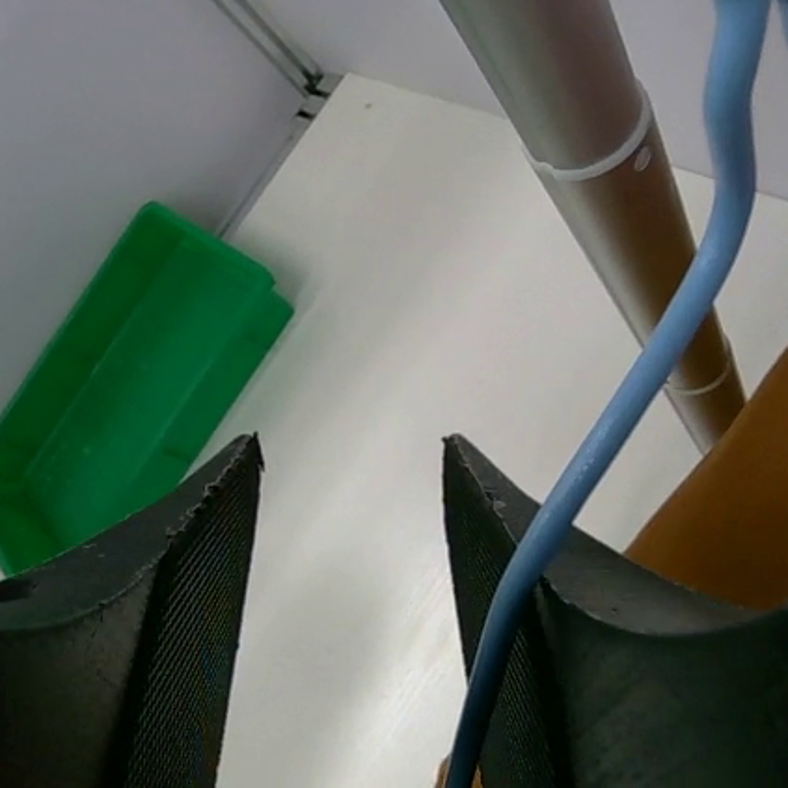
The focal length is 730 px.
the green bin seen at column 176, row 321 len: 367 mm
